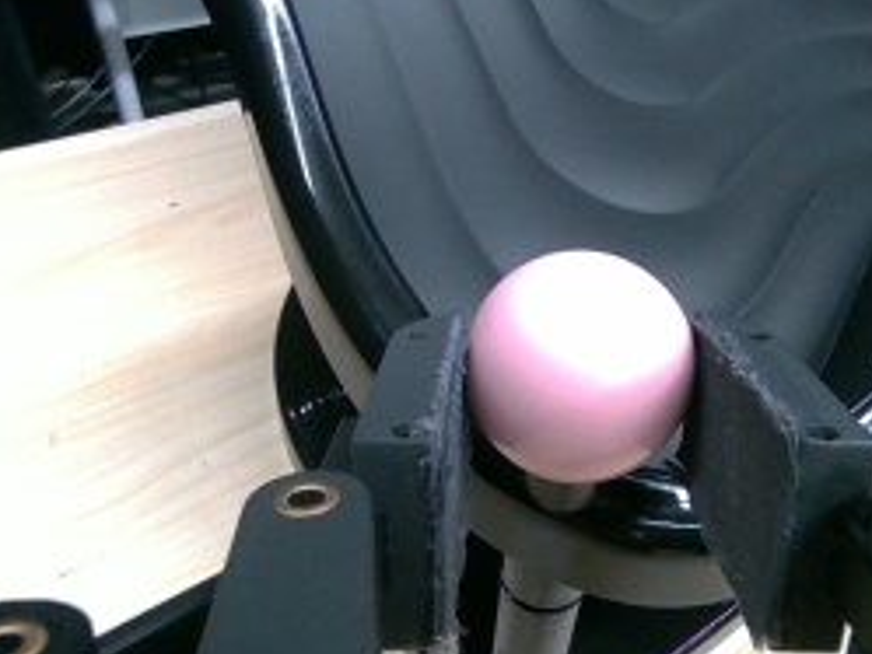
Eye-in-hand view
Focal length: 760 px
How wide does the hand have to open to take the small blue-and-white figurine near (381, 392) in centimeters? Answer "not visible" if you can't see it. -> not visible
